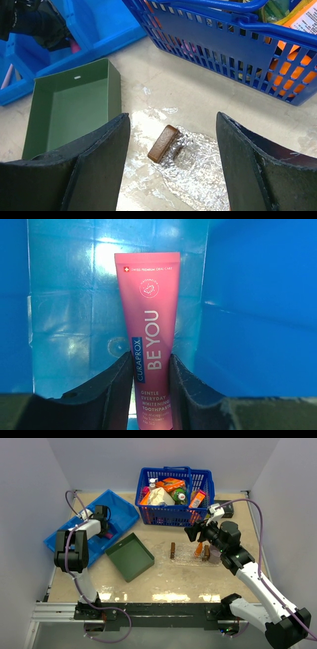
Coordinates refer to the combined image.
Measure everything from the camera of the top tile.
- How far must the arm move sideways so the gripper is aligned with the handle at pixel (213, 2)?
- 4.5 centimeters right
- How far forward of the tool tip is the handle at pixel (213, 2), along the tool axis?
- 14.5 centimeters
